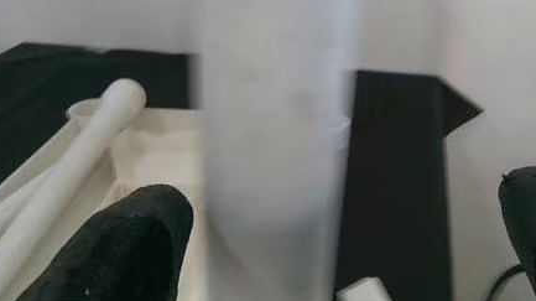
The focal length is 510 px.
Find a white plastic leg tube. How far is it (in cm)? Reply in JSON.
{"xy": [125, 97], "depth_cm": 62.2}
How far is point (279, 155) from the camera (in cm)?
9.1
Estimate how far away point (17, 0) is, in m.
0.885
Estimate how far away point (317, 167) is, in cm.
9.4
